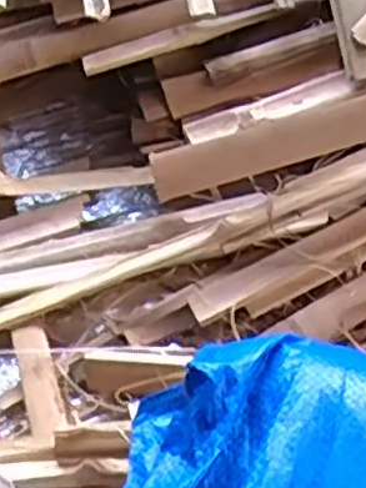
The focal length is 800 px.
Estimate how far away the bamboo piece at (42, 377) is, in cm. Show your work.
Endpoints: (27, 325), (52, 444)
Real size ~ 9.7 cm
Size in the image = sqrt((52 - 27)**2 + (444 - 325)**2) = 122 px
Distance = focal length * real size / size in the image = 800 * 9.7 / 122 = 63.6 cm
